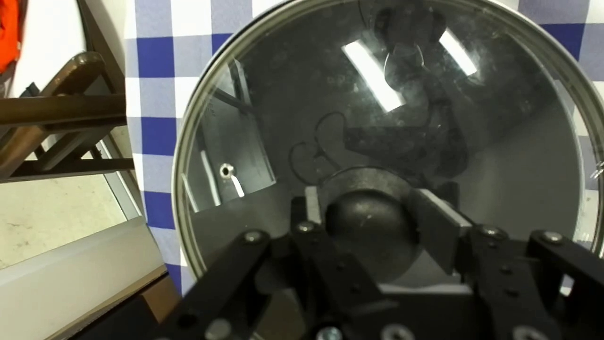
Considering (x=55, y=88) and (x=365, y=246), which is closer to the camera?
(x=365, y=246)

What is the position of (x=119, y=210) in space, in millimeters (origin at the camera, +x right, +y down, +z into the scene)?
(-671, 143, 1269)

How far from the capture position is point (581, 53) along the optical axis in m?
0.26

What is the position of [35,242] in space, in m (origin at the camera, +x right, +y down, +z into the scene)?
(-1.093, 0.289, 1.416)

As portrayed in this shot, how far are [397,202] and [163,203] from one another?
29.5 centimetres

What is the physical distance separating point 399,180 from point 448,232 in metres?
0.04

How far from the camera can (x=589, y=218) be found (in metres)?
0.19

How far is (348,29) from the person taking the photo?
19.7 cm

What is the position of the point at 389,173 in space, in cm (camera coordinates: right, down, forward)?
(4.3, 0.1, 17.4)

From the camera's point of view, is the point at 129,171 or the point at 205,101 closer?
the point at 205,101

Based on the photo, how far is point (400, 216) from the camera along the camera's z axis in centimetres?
15.8

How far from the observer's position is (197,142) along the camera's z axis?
9.09 inches

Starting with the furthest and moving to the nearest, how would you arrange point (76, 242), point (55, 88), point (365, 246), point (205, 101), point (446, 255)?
point (76, 242), point (55, 88), point (205, 101), point (365, 246), point (446, 255)

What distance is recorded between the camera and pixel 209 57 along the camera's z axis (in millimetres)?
341

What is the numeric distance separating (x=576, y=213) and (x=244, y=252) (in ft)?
0.61

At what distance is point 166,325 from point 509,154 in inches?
7.53

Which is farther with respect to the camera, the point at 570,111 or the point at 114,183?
the point at 114,183

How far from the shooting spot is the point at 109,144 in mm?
1217

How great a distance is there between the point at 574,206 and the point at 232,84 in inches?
8.19

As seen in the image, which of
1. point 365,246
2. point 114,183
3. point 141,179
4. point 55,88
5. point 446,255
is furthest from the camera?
point 114,183

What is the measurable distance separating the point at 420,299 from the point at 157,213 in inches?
13.76

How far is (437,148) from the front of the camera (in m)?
0.20

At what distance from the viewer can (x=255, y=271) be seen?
10.6 cm
